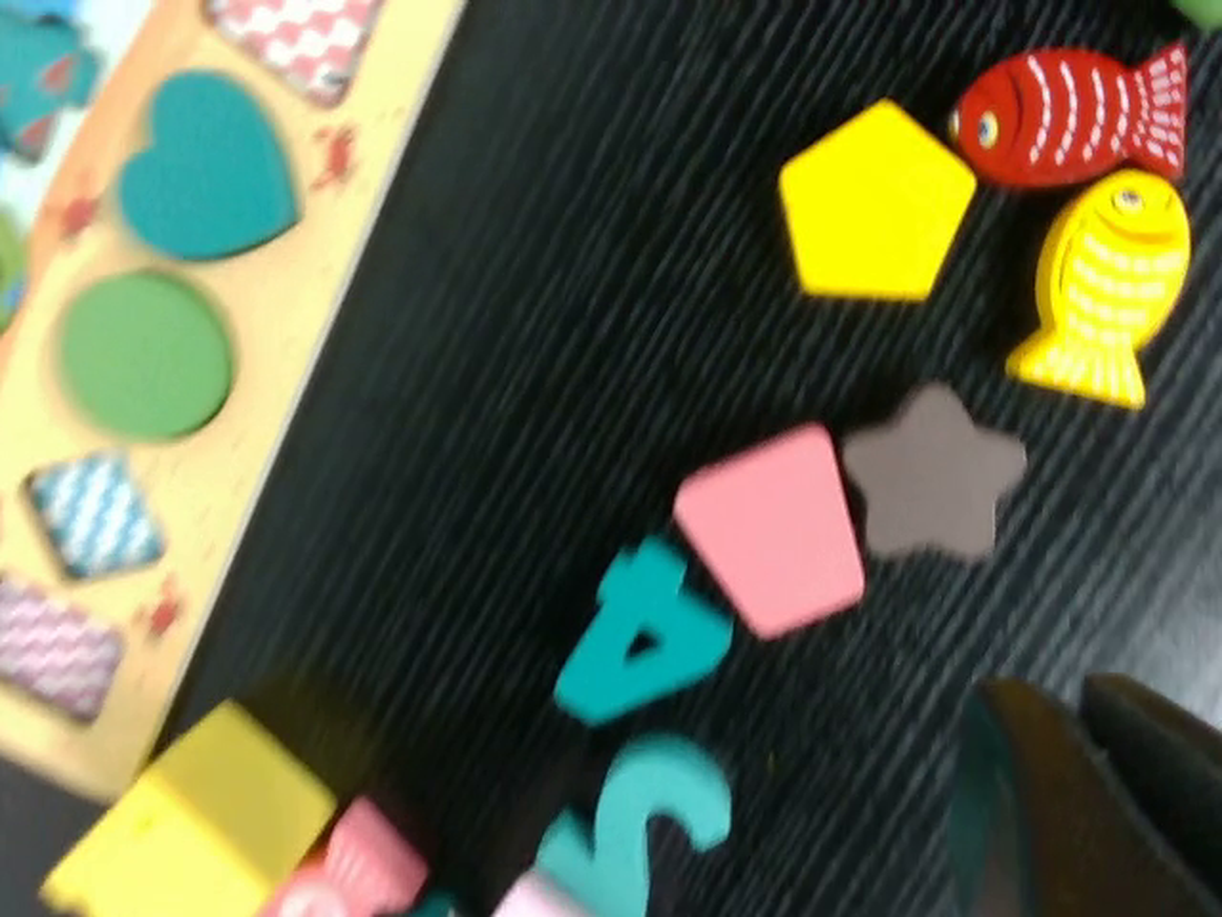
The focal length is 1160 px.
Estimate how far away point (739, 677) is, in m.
0.238
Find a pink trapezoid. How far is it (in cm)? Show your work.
Location: (772, 528)
Edge pixels: (741, 453), (816, 621)
Span in the image = √((816 - 741)² + (621 - 453)²) = 184 px
Real span ≈ 3.6 cm
Distance from the camera = focal length × real span / span in the image = 1160 × 3.6 / 184 = 22.7 cm
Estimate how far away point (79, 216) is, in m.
0.237
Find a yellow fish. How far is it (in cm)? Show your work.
Location: (1096, 285)
Edge pixels: (1073, 394), (1141, 172)
Span in the image = √((1141 - 1073)² + (394 - 172)²) = 232 px
Real span ≈ 4.0 cm
Distance from the camera = focal length × real span / span in the image = 1160 × 4.0 / 232 = 20.0 cm
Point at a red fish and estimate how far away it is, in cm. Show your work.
Location: (1066, 117)
Edge pixels: (951, 121), (1186, 113)
Span in the image = √((1186 - 951)² + (121 - 113)²) = 235 px
Real span ≈ 4.0 cm
Distance from the camera = focal length × real span / span in the image = 1160 × 4.0 / 235 = 19.7 cm
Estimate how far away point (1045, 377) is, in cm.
21.5
